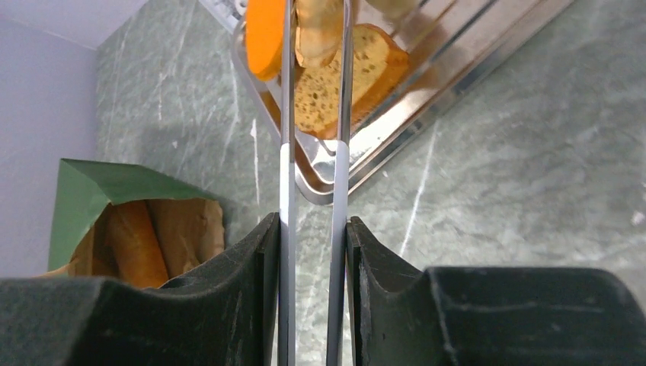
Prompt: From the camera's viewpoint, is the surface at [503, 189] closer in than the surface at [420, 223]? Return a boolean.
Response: true

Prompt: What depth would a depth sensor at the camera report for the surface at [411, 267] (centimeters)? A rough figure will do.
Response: It's about 9 centimetres away.

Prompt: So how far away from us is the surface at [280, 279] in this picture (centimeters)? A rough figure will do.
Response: The depth is 13 centimetres.

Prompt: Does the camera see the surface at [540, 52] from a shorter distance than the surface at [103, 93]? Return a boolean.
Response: true

